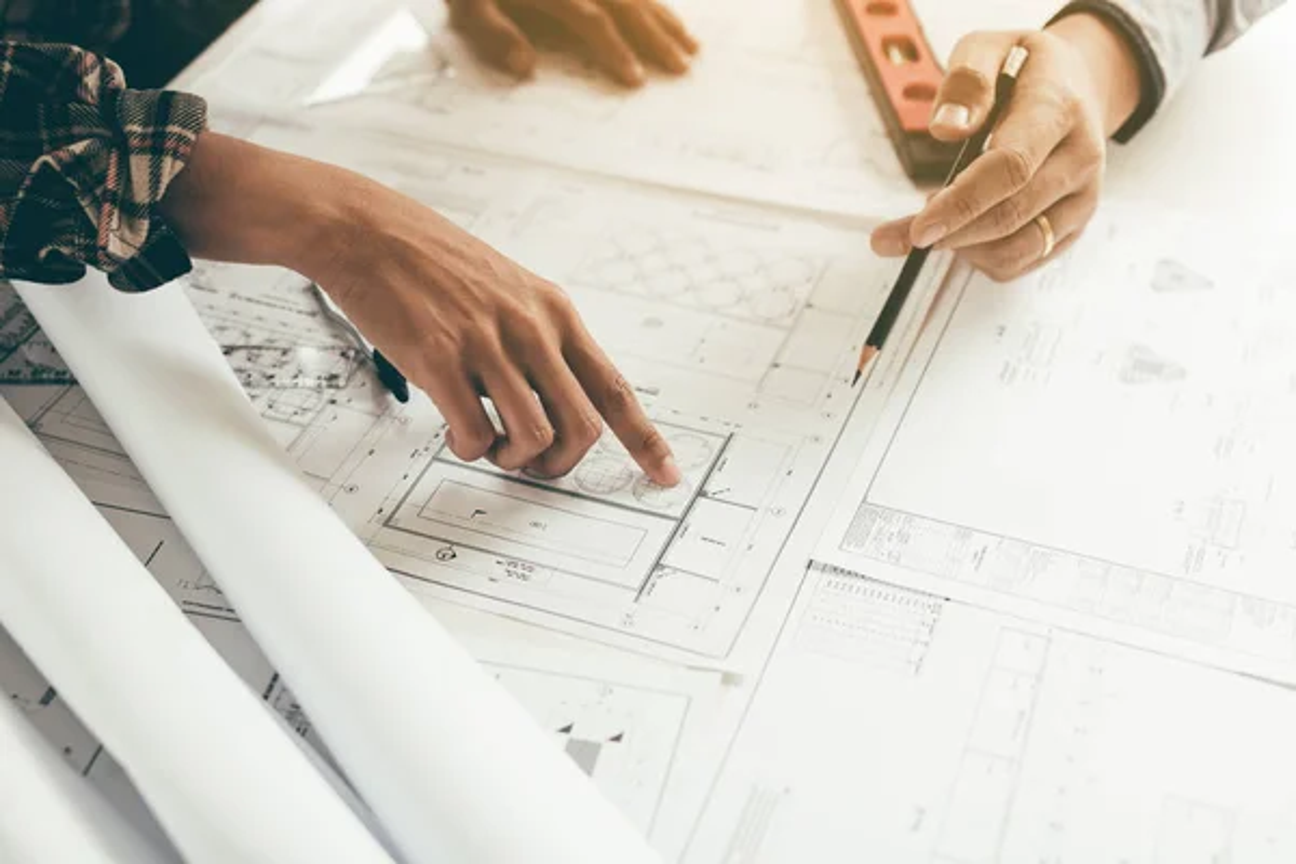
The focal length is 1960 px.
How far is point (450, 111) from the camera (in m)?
0.979
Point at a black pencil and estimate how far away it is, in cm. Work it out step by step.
Location: (955, 171)
Edge pixels: (852, 383), (1024, 50)
Apparent size = sqrt((1024 - 852)^2 + (383 - 50)^2) = 375 px
Actual size: about 16.0 cm
Depth = focal length * actual size / apparent size = 1960 * 16.0 / 375 = 83.6 cm
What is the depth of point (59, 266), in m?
0.782
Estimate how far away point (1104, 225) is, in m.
0.877
